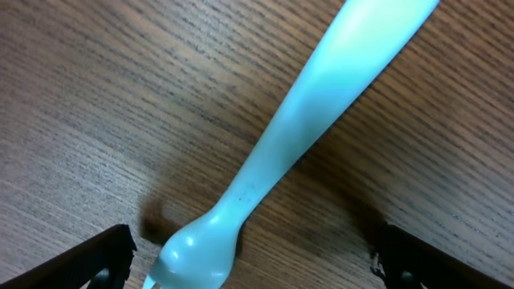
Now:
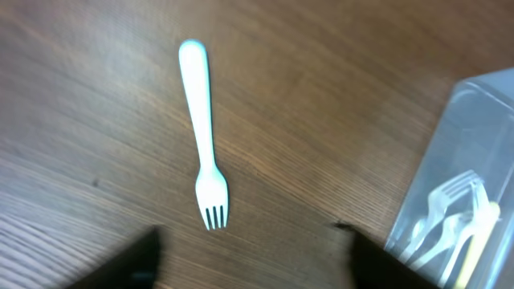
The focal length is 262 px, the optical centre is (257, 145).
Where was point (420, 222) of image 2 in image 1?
out of view
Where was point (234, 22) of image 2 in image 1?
out of view
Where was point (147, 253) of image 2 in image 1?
on the gripper
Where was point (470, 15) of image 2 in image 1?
out of view
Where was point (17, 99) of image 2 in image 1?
[114, 157]
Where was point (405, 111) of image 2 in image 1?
out of view
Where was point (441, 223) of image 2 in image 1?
out of view
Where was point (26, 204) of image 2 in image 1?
out of view
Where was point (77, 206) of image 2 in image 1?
out of view
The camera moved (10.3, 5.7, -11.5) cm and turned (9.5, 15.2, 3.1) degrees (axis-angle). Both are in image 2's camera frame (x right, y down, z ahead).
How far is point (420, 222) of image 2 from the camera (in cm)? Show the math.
In image 1: out of view, so can't triangulate
Depth by eye ≈ 27.3 cm
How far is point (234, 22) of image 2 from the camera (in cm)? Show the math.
In image 1: out of view, so can't triangulate
Depth by eye ≈ 22.2 cm
